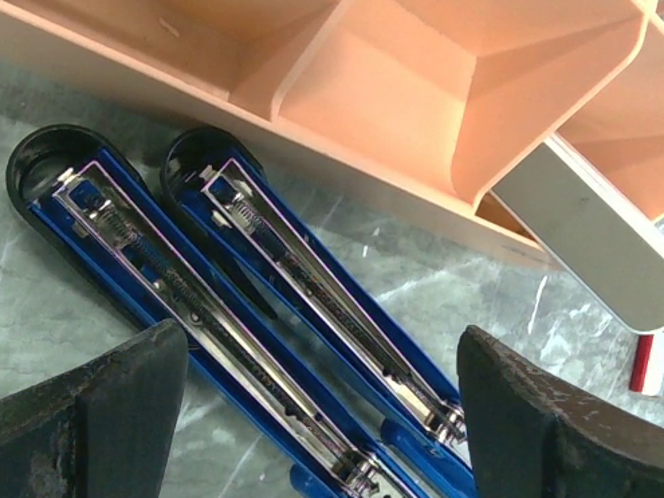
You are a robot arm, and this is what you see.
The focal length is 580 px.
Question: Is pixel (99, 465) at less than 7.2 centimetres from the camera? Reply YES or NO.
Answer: NO

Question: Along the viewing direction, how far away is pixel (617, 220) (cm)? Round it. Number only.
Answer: 20

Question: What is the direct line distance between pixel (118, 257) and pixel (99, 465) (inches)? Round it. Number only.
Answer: 3

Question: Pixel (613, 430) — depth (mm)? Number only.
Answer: 80

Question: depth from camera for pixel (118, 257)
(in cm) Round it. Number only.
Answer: 16

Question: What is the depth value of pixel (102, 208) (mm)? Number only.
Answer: 153

